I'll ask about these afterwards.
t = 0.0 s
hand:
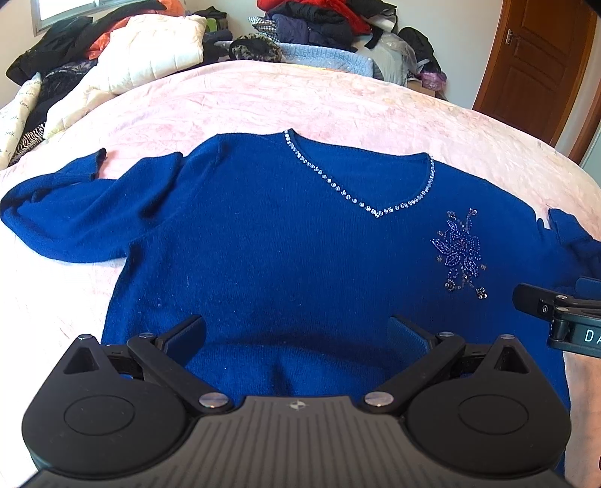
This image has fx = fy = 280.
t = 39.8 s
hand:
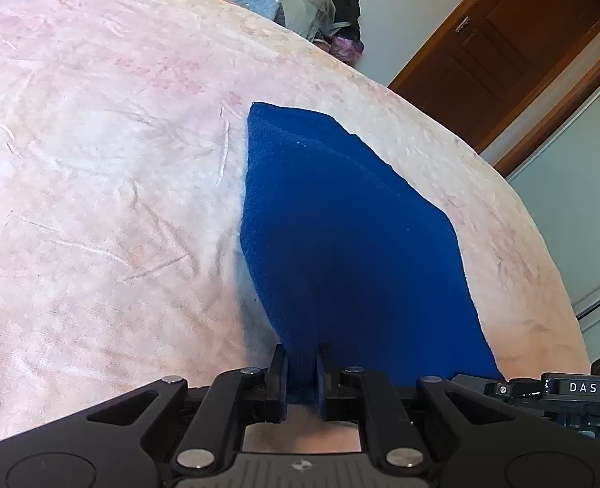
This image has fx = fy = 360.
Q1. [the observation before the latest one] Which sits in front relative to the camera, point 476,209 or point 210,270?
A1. point 210,270

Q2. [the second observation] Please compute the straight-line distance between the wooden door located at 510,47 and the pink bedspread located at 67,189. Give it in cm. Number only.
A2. 267

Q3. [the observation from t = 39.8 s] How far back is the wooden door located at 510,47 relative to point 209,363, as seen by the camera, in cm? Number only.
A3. 169

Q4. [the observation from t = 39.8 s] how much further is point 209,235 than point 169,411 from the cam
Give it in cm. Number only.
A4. 14

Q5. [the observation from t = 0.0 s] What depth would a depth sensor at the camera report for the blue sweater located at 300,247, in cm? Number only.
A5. 23

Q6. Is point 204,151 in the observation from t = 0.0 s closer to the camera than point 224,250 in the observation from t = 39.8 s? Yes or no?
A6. No.

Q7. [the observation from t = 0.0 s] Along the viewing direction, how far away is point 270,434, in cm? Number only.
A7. 5

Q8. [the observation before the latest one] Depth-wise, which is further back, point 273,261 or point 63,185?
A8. point 63,185

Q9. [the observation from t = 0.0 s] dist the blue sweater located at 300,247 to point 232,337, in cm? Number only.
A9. 9

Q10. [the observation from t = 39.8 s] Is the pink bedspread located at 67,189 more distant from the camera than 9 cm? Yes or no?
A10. Yes.

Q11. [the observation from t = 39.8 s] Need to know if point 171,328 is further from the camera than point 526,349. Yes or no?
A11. No.

